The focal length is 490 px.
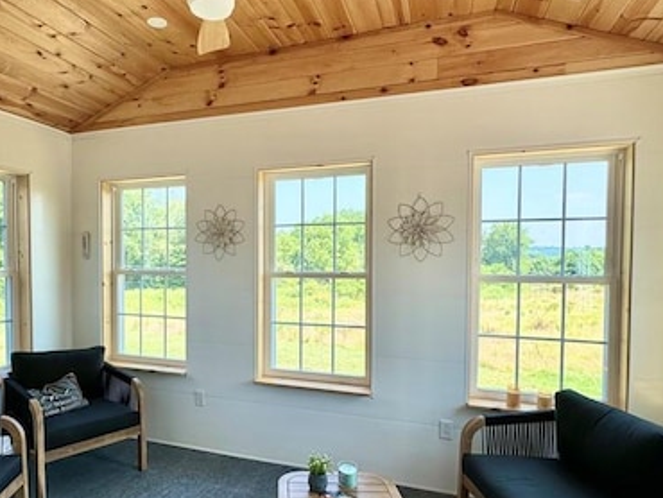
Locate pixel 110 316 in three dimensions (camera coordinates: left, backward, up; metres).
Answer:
(1.89, -3.87, -0.57)

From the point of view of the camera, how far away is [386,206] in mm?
3266

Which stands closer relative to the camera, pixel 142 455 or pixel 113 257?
pixel 142 455

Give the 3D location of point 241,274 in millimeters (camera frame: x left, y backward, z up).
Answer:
(688, -3515, -199)

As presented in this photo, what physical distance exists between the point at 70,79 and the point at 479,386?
346 centimetres

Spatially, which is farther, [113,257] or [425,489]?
[113,257]

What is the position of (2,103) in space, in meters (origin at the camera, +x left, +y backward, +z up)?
(2.36, -3.24, 1.04)

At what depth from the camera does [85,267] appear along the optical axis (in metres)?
3.88

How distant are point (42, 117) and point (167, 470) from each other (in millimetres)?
2838

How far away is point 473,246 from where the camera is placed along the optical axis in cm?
320

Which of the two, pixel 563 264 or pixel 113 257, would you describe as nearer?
pixel 563 264

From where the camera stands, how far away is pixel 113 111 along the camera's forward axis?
12.5 ft

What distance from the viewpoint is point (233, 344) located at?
351cm

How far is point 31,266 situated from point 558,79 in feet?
12.6

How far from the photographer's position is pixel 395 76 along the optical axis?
327cm

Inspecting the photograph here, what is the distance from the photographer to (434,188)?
10.5 feet

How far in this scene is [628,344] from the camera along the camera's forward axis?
9.87 feet

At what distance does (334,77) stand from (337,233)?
1.05 m

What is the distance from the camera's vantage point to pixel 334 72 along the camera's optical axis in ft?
11.0

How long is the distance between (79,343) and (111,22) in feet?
8.36

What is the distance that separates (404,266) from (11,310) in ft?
9.87
